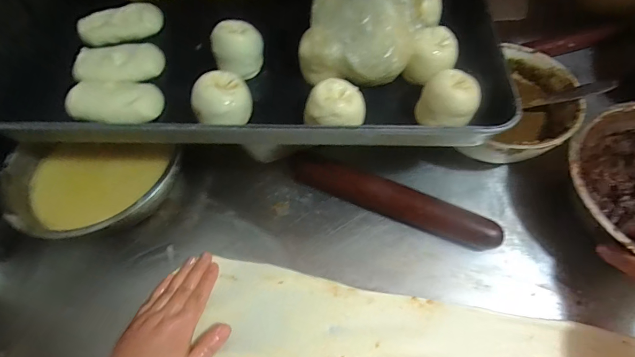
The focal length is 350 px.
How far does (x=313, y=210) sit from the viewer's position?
1.557 feet

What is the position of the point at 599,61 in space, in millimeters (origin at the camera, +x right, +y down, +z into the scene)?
(520, -216, 643)

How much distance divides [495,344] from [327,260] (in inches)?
7.98

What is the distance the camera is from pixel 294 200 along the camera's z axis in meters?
0.48

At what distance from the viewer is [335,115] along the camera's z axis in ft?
1.20

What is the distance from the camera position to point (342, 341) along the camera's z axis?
14.71 inches

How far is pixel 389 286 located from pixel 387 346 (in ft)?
0.21

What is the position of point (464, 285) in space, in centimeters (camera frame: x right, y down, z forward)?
(17.0, 12.4, 40.2)

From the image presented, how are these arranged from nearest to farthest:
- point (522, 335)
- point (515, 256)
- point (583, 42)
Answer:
point (522, 335), point (515, 256), point (583, 42)

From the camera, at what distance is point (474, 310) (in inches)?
15.11

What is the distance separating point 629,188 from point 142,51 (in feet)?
2.01

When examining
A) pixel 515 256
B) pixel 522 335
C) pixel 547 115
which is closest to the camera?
pixel 522 335

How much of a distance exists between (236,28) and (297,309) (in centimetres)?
34.1

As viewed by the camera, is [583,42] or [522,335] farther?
[583,42]

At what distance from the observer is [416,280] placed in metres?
0.41

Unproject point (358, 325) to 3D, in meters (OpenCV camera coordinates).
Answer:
(0.045, 0.160, 0.379)

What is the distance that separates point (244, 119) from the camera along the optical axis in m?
0.40

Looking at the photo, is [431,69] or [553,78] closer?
[431,69]

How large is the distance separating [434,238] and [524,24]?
0.48 metres

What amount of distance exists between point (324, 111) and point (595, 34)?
51.7cm

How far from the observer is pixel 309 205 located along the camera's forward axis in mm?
477

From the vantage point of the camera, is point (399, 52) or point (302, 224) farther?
point (302, 224)

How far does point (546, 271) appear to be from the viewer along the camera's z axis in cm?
40.7
